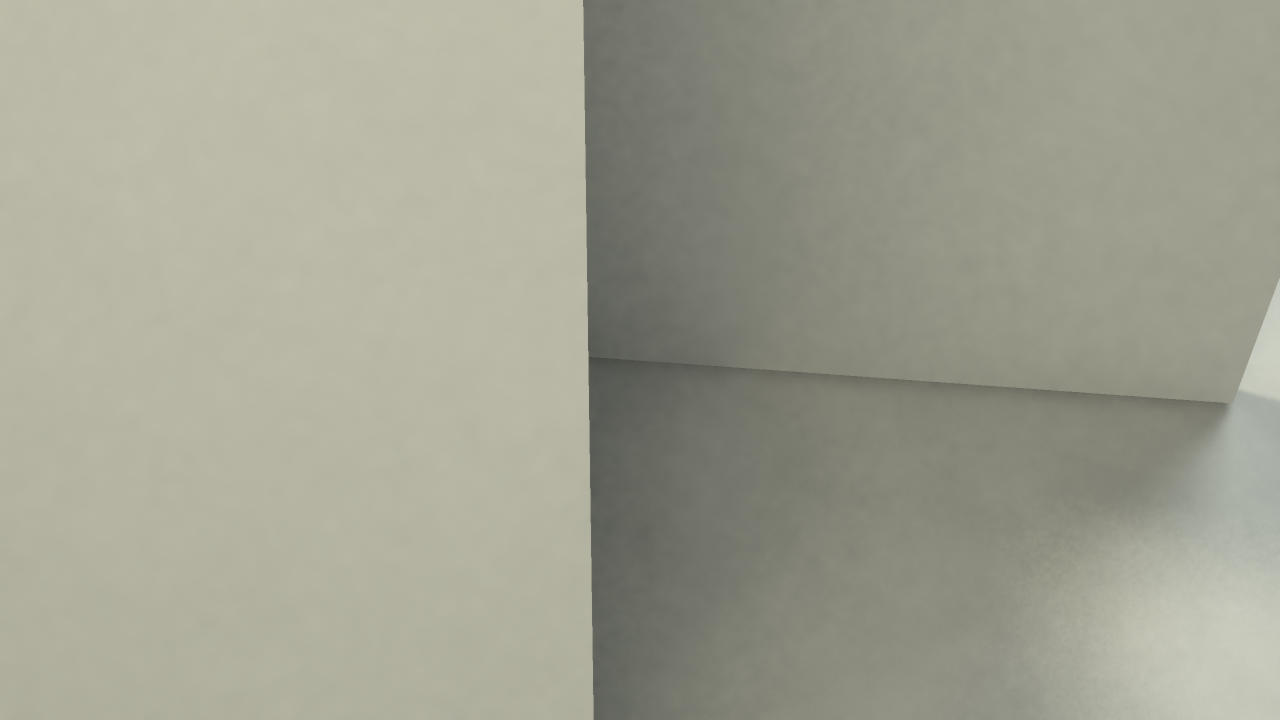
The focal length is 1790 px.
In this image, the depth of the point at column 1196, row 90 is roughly 0.749 metres.
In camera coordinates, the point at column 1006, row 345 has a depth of 0.867 metres.
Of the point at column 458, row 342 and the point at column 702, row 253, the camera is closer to the point at column 458, row 342.
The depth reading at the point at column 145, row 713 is 0.517 metres.
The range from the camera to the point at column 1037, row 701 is 0.766 metres.
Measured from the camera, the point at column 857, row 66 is 0.756 metres away.
